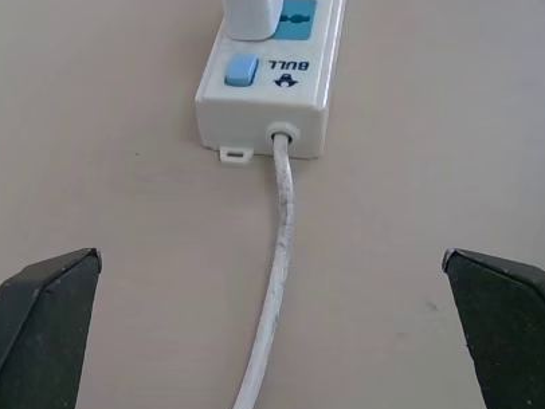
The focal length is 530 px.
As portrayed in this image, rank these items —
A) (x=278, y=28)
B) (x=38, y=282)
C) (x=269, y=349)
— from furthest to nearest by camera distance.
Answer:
(x=278, y=28) > (x=269, y=349) > (x=38, y=282)

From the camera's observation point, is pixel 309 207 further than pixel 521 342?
Yes

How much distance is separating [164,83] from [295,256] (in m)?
0.128

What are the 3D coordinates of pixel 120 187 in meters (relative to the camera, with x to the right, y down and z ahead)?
(-0.072, -0.008, 0.245)

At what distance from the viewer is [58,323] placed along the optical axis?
76 mm

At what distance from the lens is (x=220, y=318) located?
0.654ft

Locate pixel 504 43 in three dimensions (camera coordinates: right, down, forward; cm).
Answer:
(12.3, -8.6, 29.9)

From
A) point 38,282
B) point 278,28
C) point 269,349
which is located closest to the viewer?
point 38,282

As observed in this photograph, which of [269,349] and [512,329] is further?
[269,349]

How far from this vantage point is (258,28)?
0.240 metres

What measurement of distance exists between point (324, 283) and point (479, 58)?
16.1 centimetres

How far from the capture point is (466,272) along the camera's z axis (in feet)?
0.323

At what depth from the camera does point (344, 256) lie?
0.221 m

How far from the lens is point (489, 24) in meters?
0.307

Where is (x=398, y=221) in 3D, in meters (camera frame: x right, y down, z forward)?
(0.053, 0.008, 0.231)

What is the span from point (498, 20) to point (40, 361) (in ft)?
1.026

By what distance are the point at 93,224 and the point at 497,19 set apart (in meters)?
0.247

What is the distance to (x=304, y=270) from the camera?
8.43 inches

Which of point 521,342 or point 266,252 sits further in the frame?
point 266,252

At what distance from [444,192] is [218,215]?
0.100 m

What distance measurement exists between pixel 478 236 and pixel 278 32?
0.125 metres

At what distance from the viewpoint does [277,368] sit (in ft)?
0.612

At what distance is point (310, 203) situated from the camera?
23.6 centimetres
